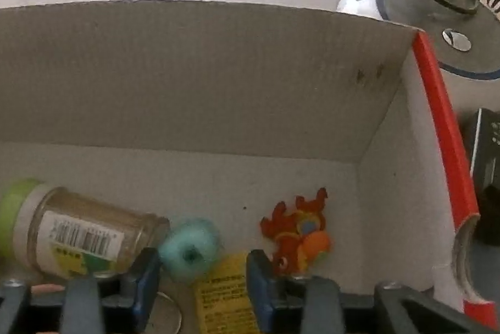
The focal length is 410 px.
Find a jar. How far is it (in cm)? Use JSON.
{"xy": [58, 233], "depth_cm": 17.4}
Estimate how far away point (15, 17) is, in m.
0.17
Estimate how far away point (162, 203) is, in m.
0.23
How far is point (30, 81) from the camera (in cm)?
20.6
